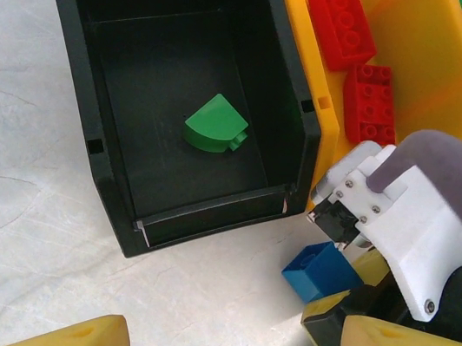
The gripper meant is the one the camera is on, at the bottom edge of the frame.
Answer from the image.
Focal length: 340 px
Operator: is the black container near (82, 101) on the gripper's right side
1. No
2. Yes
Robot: 1.
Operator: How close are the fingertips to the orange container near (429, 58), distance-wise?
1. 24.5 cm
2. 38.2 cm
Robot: 1.
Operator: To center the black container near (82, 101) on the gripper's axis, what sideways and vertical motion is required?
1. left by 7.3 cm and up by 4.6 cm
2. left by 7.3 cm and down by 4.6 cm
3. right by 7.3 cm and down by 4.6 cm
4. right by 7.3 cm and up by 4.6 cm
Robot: 1.
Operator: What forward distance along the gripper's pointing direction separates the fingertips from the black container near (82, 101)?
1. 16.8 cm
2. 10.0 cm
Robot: 2.
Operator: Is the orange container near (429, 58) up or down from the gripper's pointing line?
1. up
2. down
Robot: 1.
